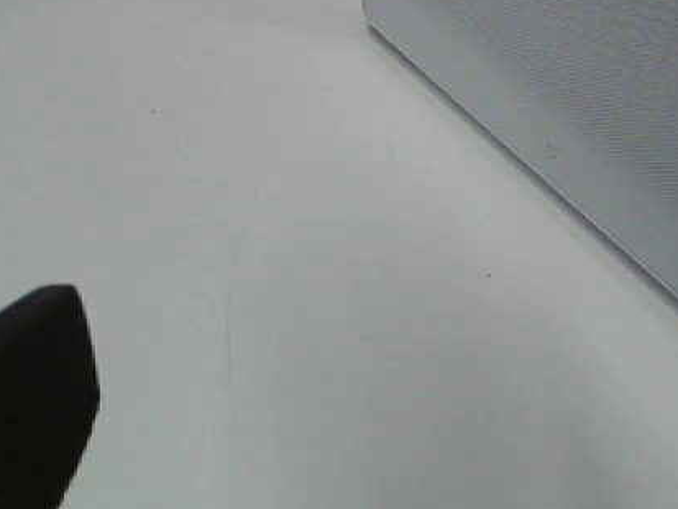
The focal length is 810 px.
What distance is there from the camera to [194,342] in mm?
421

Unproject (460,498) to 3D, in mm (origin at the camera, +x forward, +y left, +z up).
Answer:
(367, -54, -106)

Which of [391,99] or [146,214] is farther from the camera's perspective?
[391,99]

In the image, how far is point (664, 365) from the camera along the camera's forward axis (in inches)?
15.50

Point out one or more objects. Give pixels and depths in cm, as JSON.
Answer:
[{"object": "microwave door", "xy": [659, 55], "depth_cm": 32.7}]

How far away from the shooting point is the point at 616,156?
0.39 meters

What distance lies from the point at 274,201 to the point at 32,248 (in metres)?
0.13

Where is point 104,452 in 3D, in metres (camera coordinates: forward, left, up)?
(0.393, 0.105, -0.088)

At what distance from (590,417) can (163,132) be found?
0.982ft

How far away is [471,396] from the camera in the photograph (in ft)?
1.29

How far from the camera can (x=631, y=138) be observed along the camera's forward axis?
0.37 m

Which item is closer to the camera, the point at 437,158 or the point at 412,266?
the point at 412,266

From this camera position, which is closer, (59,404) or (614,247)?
(59,404)

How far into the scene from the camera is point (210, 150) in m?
0.50

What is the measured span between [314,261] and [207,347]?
0.07 meters

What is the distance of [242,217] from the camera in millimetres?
464

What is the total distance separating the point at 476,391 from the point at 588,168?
129mm

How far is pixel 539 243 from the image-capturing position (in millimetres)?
439
